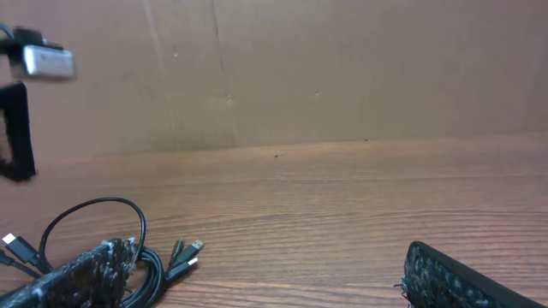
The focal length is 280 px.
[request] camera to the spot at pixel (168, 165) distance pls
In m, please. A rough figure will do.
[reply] 0.61 m
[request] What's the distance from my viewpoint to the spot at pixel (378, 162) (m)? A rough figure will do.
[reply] 0.51 m
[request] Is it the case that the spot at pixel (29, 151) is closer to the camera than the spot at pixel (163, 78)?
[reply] yes
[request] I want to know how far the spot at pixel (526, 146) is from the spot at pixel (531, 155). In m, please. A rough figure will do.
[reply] 0.04 m
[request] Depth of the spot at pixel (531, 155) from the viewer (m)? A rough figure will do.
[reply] 0.48 m
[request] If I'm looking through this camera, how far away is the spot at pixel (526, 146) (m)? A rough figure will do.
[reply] 0.51 m
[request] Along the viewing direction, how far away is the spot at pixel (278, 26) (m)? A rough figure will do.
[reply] 0.54 m
